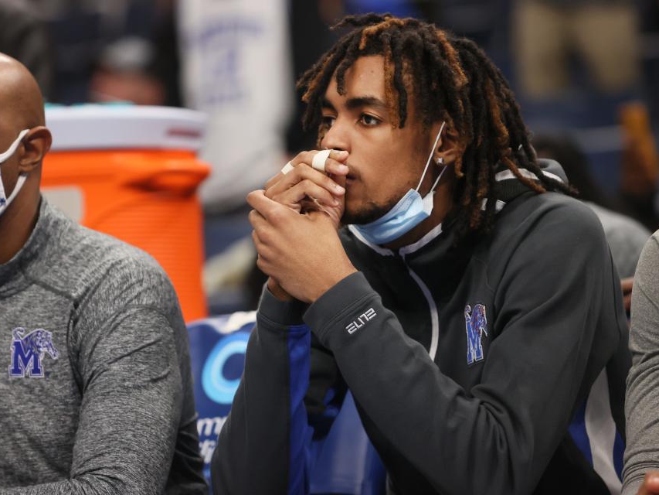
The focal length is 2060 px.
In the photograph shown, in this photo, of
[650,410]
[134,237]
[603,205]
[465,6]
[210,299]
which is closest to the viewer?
[650,410]

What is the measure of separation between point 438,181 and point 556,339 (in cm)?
76

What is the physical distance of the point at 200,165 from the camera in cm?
685

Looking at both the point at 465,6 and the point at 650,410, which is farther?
the point at 465,6

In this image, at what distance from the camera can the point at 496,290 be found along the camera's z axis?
417 cm

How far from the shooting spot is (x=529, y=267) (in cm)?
403

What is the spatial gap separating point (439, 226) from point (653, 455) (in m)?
0.93

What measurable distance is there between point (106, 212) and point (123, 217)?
62 mm

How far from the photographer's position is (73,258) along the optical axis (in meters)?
4.59

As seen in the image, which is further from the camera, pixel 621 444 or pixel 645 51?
pixel 645 51

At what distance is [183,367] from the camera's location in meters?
4.70

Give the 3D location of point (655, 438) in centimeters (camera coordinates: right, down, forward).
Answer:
(60, 35, 381)

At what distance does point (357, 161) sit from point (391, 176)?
3.5 inches

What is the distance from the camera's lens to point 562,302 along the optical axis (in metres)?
3.95

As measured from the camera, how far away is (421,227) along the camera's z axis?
453 centimetres

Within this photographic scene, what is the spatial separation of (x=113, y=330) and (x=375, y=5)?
7.60 meters

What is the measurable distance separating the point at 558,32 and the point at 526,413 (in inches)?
346

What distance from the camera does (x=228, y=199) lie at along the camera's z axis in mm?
11808

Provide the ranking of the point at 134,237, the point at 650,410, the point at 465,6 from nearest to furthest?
1. the point at 650,410
2. the point at 134,237
3. the point at 465,6

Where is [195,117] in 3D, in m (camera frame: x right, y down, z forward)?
(-0.44, -0.43, 6.81)

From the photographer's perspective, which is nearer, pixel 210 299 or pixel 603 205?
pixel 603 205

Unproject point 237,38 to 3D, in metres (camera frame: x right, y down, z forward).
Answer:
(-0.51, -1.15, 11.38)

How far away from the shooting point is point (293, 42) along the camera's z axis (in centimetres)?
1145
